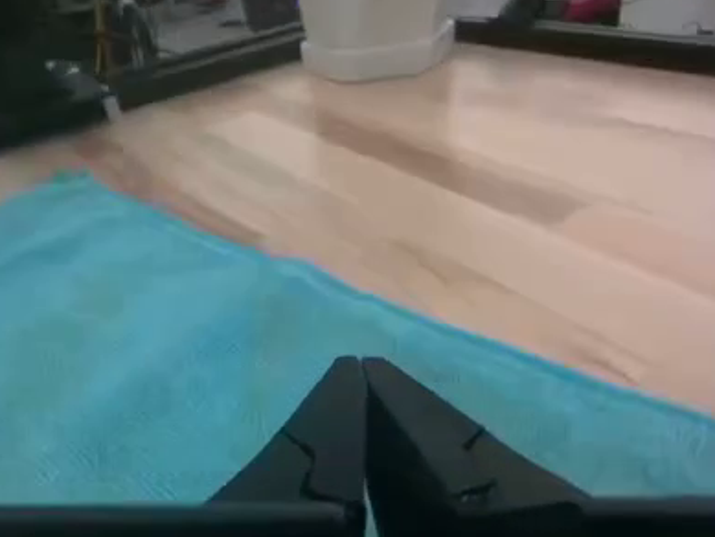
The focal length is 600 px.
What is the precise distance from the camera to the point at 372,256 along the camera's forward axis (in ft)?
0.841

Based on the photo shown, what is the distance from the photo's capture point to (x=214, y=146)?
397 mm

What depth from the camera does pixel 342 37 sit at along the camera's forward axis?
1.568ft

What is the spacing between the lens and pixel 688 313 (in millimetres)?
207

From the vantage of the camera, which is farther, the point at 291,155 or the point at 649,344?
the point at 291,155

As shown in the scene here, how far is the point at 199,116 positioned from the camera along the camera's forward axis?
0.459 meters

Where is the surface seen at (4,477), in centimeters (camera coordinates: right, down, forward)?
(-10.5, 6.2, 16.6)

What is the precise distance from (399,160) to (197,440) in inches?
8.46

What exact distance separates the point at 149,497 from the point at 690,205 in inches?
9.67

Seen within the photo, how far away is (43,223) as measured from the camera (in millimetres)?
317

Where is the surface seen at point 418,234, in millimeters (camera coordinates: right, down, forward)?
(26, -15, 269)

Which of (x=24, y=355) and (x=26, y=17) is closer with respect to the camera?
(x=24, y=355)

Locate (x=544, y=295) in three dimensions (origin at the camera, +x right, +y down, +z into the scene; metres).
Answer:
(0.067, 0.010, 0.223)

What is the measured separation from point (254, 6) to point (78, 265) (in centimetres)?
369.3

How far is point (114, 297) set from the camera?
246 millimetres

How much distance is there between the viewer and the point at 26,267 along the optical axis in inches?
10.84

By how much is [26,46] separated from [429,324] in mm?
399

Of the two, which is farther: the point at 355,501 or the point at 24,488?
the point at 24,488

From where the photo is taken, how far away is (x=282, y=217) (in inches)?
11.64

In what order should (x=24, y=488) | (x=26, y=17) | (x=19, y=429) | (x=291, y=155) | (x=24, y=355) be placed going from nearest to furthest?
(x=24, y=488) < (x=19, y=429) < (x=24, y=355) < (x=291, y=155) < (x=26, y=17)

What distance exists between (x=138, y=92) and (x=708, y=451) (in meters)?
0.479

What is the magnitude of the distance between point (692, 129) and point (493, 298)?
0.642ft

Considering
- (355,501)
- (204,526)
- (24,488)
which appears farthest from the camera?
(24,488)
